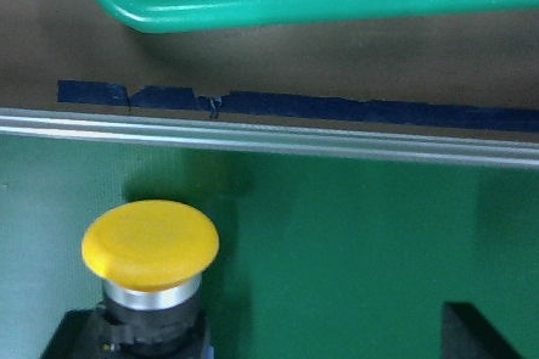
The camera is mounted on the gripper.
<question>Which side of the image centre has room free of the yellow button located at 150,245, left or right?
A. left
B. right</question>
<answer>B.</answer>
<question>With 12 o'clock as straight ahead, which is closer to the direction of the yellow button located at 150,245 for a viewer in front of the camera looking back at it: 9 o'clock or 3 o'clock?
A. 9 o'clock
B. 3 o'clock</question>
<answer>B.</answer>
